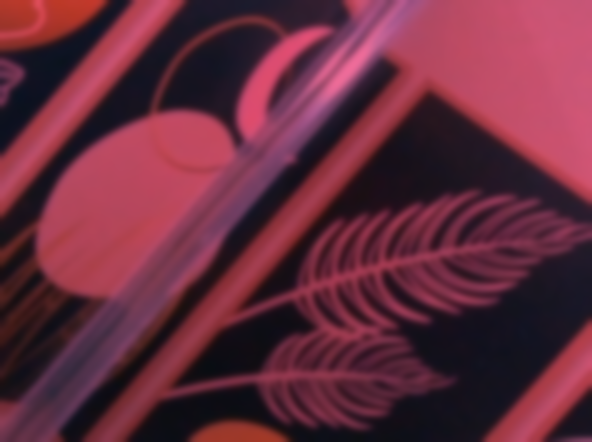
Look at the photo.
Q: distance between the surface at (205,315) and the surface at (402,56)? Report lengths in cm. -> Roughly 38.7 centimeters.
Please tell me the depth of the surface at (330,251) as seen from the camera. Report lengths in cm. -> The depth is 81.6 centimeters.
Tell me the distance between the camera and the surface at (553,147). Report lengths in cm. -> Depth: 75.2 centimeters.
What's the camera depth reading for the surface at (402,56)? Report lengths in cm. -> That's 85.3 centimeters.
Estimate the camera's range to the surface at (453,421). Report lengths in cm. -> 70.9 centimeters.
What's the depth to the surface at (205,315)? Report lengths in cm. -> Approximately 85.1 centimeters.
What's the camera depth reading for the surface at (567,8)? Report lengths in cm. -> Approximately 79.0 centimeters.
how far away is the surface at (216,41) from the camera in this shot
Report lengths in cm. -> The surface at (216,41) sits about 72.9 centimeters away.
